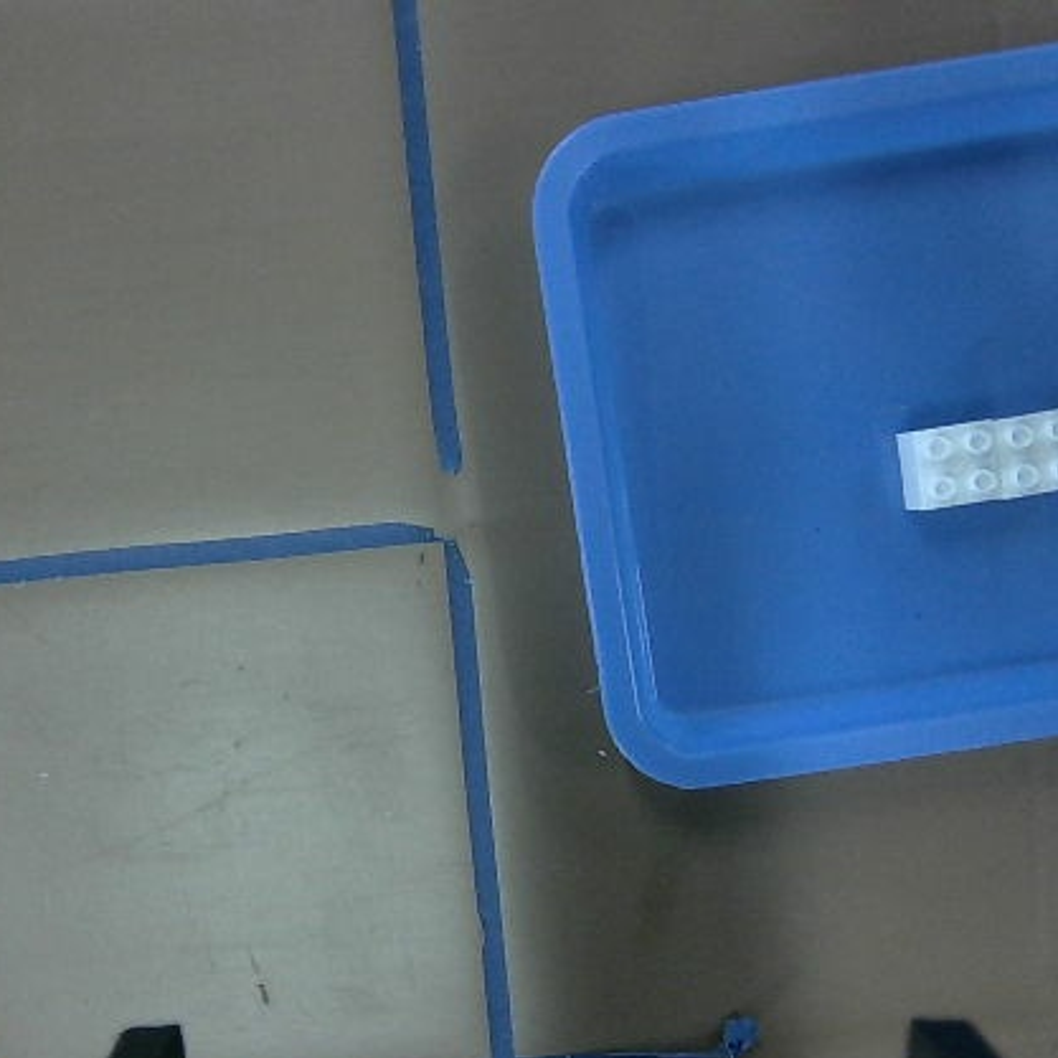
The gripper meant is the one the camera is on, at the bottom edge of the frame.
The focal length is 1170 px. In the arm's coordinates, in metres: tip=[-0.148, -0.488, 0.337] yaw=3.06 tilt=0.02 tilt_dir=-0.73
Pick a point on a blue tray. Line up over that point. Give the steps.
Blue tray: pixel (805, 272)
Going straight down, the gripper lands at: (505, 672)
Gap right in the picture: about 0.126 m
Gap up in the picture: about 0.167 m
Picture right, in the arm's axes = (cos(yaw), sin(yaw)) = (cos(3.06), sin(3.06)) = (-0.997, 0.082)
Picture up, in the arm's axes = (-sin(yaw), cos(yaw)) = (-0.082, -0.997)
Move = gap right * picture right + gap up * picture up = 0.126 * (-0.997, 0.082) + 0.167 * (-0.082, -0.997) = (-0.139, -0.156) m
Goal = tip + move = (-0.148, -0.488) + (-0.139, -0.156) = (-0.287, -0.644) m
Length of the move = sqrt((-0.139)^2 + (-0.156)^2) = 0.209 m
Lined up before the move (within 0.02 m)? 0.209 >= 0.02, so no
